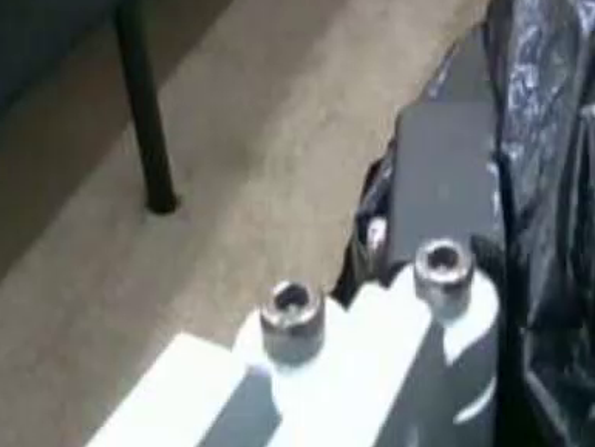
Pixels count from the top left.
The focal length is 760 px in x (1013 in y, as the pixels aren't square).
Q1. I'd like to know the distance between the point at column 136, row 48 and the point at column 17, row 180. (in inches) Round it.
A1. 8 in.

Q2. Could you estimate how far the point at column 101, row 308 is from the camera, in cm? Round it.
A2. 70 cm.

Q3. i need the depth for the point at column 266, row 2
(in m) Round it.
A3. 1.05 m.

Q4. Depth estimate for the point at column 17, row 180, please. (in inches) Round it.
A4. 33 in.

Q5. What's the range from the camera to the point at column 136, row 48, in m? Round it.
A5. 0.71 m.

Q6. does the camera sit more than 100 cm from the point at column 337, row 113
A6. No.

